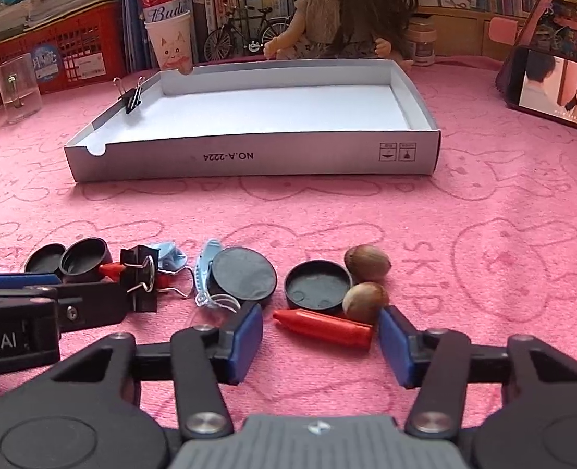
For point (x=431, y=384) and point (x=61, y=97), which is farther from the camera? -> point (x=61, y=97)
depth of point (x=341, y=182) -> 27.1 cm
What distance separates point (x=566, y=300) from the camera? -> 16.6 cm
distance from camera to point (x=275, y=213)? -> 24.9 cm
